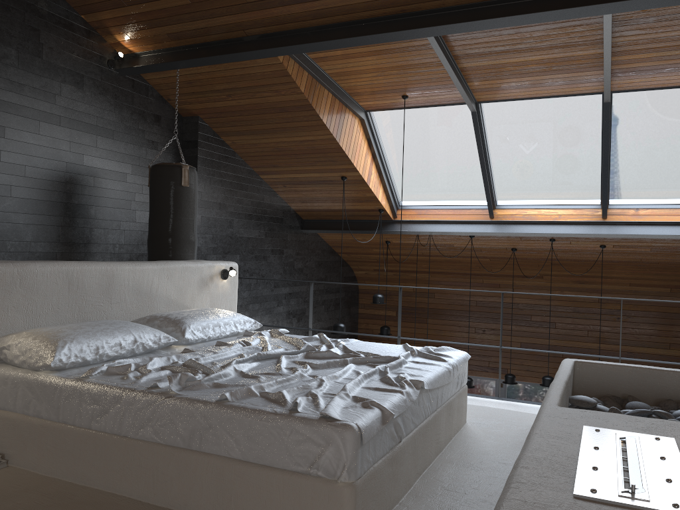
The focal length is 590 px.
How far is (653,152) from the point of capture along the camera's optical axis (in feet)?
20.8

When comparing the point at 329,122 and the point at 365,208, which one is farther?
the point at 365,208

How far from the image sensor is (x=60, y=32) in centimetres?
492

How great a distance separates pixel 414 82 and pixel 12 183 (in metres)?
3.78

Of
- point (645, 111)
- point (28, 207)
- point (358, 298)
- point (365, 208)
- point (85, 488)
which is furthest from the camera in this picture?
point (358, 298)

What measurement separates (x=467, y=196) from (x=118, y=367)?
5761 mm

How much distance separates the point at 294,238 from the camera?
836 centimetres

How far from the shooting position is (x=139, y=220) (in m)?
5.85

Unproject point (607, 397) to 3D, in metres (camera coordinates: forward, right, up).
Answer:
(3.43, 1.56, -0.84)

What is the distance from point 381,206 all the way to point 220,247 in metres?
2.19

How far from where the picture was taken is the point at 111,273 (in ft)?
11.6

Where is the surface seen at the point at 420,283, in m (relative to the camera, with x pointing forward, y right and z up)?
(10.00, 1.36, -0.50)

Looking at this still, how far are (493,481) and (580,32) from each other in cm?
371

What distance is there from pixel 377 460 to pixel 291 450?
34 cm

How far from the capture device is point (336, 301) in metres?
9.70

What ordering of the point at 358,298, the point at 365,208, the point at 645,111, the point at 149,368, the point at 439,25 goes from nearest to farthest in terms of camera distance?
1. the point at 149,368
2. the point at 439,25
3. the point at 645,111
4. the point at 365,208
5. the point at 358,298

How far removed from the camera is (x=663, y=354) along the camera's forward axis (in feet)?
28.2

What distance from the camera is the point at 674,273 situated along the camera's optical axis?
797 cm

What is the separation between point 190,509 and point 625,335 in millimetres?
8150

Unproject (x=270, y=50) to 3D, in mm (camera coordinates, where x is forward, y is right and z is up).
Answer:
(4823, -568, 1662)

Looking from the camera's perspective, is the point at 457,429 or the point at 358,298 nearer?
the point at 457,429

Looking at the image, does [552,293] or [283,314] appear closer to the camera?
[283,314]

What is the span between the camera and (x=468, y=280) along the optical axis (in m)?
9.57
